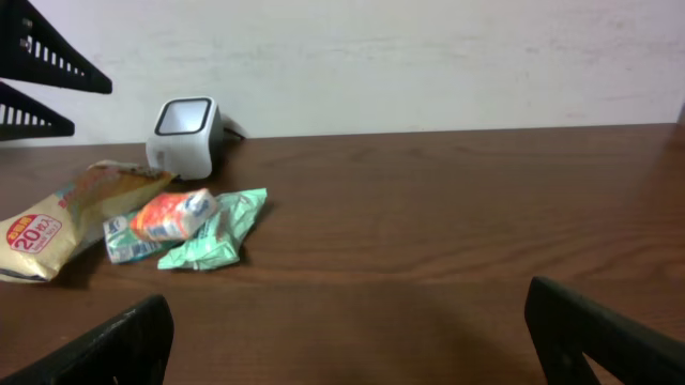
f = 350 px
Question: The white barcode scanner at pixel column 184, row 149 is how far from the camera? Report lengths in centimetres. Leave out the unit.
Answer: 47.1

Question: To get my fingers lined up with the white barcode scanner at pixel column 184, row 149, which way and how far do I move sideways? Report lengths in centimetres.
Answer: 21.3 left

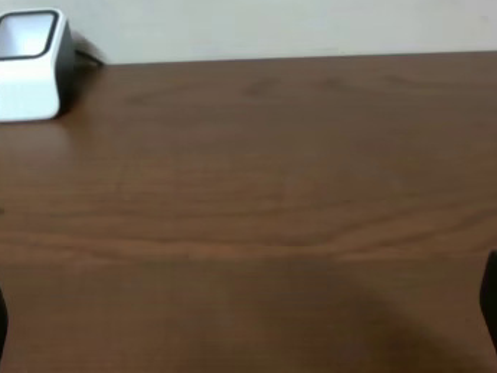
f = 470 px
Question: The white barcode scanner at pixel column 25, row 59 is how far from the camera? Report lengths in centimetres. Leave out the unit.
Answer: 47.7

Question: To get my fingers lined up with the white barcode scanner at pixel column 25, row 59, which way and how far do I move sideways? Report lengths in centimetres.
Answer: 21.3 left

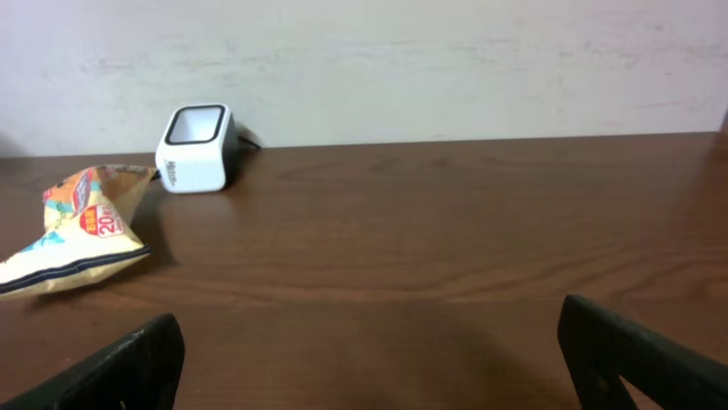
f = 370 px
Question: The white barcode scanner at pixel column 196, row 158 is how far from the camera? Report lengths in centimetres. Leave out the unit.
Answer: 47.0

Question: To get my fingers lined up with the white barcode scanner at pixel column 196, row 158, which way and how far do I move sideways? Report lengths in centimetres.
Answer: 21.3 left

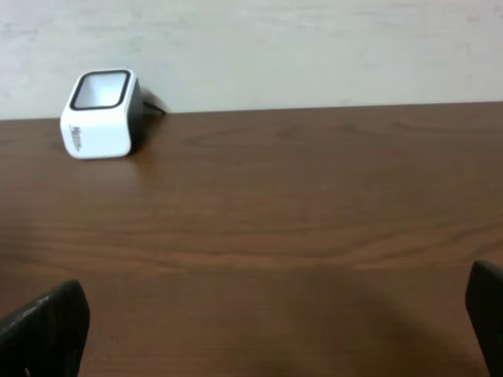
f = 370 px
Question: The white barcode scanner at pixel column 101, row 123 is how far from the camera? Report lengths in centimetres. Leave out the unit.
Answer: 47.0

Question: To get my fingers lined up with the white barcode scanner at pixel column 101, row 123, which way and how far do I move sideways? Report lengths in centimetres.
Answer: 21.3 left

